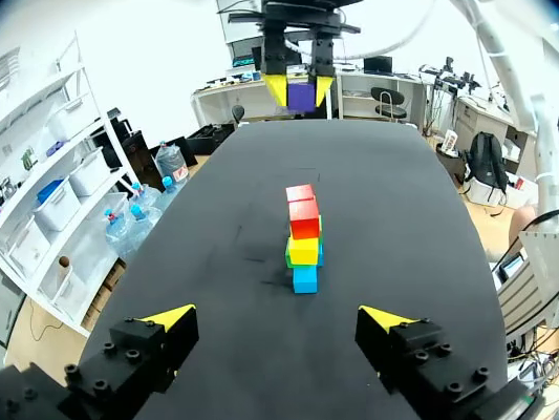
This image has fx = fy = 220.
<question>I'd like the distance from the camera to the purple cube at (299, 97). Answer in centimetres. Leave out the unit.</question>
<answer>20.7</answer>
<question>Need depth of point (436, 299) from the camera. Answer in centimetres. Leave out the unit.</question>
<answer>23.6</answer>
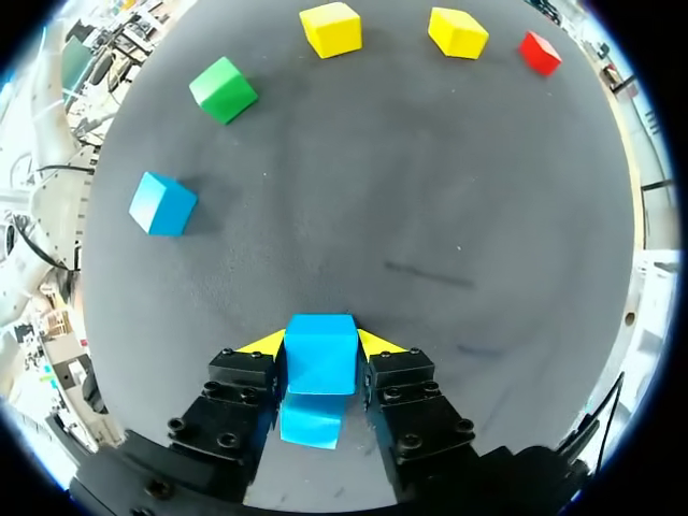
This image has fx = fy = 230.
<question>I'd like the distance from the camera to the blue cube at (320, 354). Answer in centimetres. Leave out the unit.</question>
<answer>8.3</answer>
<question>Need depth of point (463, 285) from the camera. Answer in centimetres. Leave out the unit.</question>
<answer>10.5</answer>
